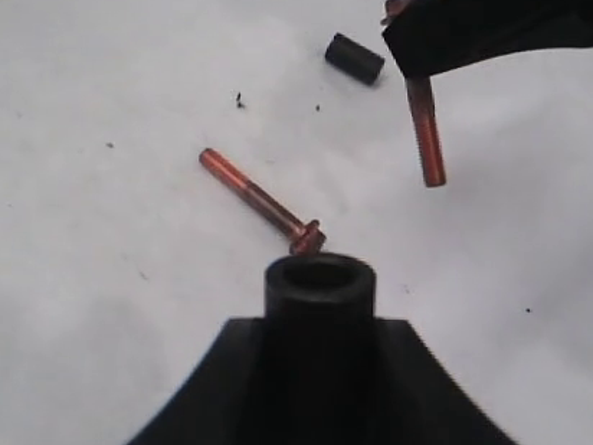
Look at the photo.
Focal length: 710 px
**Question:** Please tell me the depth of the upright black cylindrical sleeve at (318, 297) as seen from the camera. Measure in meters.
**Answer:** Its depth is about 0.102 m.

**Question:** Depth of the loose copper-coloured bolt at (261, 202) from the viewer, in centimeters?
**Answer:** 33.5 cm, roughly.

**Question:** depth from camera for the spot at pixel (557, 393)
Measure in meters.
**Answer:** I'd say 0.331 m.

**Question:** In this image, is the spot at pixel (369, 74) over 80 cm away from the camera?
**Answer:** No.

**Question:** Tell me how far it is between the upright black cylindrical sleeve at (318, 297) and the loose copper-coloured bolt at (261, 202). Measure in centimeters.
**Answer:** 23.5 cm

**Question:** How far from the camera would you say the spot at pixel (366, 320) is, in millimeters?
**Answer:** I'd estimate 105 mm.

